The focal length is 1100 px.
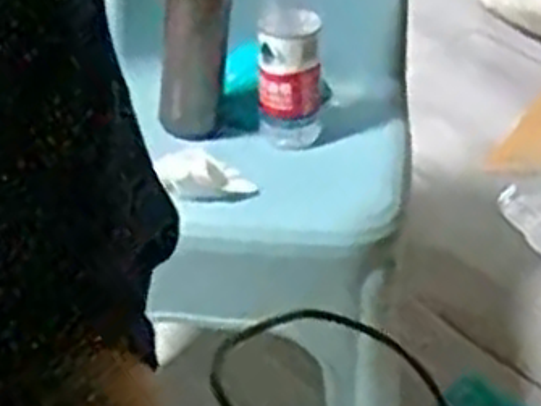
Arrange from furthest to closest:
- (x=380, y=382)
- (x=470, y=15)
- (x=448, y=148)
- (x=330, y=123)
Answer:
(x=470, y=15)
(x=448, y=148)
(x=330, y=123)
(x=380, y=382)

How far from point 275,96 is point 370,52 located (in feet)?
0.428

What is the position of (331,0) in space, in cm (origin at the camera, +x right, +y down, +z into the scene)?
(6.2, -20.4, 110.4)

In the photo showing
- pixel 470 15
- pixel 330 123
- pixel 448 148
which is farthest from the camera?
pixel 470 15

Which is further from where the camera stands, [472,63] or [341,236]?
[472,63]

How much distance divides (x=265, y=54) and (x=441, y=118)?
670 millimetres

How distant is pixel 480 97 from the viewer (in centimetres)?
163.1

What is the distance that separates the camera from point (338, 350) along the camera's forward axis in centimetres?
99.0

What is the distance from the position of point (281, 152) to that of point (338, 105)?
0.087 meters

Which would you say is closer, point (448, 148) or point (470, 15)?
point (448, 148)

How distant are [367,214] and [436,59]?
78.0 centimetres

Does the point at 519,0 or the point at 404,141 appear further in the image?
the point at 519,0

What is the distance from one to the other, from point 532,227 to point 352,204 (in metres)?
0.311

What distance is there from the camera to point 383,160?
1.051m

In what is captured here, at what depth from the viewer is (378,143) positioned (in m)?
1.062

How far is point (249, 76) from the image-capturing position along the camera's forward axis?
1.063 meters

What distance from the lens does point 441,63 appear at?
1714 millimetres

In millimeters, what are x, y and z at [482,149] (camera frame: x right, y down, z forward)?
(291, -73, 1505)

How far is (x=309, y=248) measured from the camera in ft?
3.274

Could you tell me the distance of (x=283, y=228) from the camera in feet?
3.326

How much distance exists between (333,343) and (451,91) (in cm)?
76.2

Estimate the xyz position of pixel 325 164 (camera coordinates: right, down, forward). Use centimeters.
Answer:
(5.3, -3.7, 105.3)

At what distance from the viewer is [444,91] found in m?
1.671
